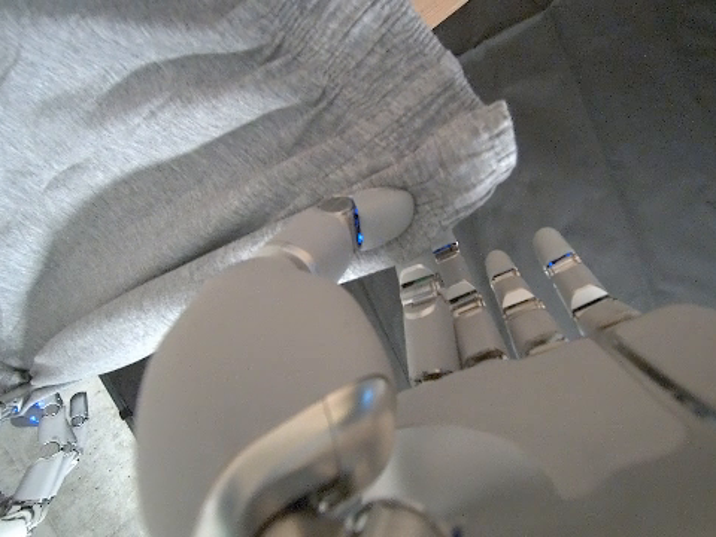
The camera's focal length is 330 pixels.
How much farther off is point (707,93) than point (200,157)? Answer in centimeters.
Approx. 19.0 cm.
How much farther off is point (676,243) than point (442,187)? Answer in centimeters.
Approx. 27.2 cm.
How much farther off is point (521,79) than point (457,164)? Answer in centimeters.
Approx. 32.8 cm.
Estimate how far from the lens point (686,73) is. Answer in centimeters.
Approx. 37.9 cm.
Point (457,164) is how far from point (442,187)? Answer in centimeters.
Approx. 0.9 cm.
